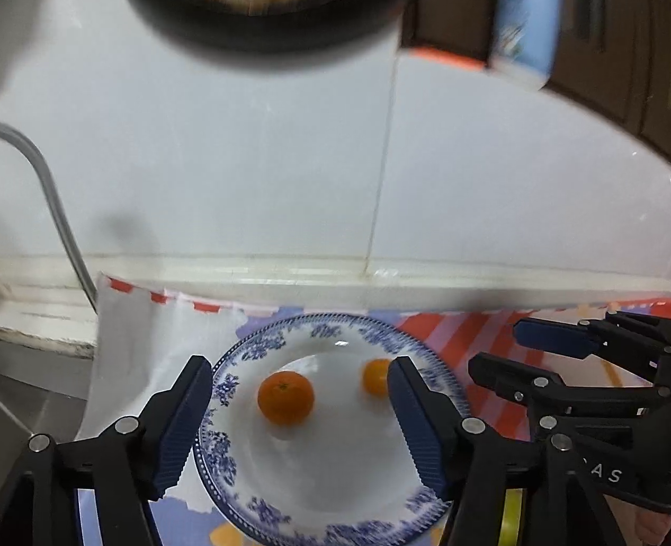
Can you tell if the bigger orange located at <286, 396> is more than 15 in away from the camera?
no
Compute the norm of the vector from the blue-and-white plate located at <334, 543> to the bigger orange located at <286, 396>. Give it in inches. Digits only.
4.3
Which is the more distant of the blue-and-white plate located at <334, 543> and the smaller orange located at <375, 376>?
smaller orange
Depth reading at the spot at pixel <207, 424> in inches? Digits only.
8.2
How far would I have to move to get from the smaller orange located at <375, 376> to the spot at pixel <365, 471> in a straight line in inches? Digits only.
3.0
please estimate depth for the spot at pixel <388, 9>
Give it in inches. Digits only.
6.2
How far does the spot at pixel <552, 329> lie from the point of view of this shot in inches? Digits only.
6.1
The spot at pixel <552, 347> closer than 10 in to the lens?
yes
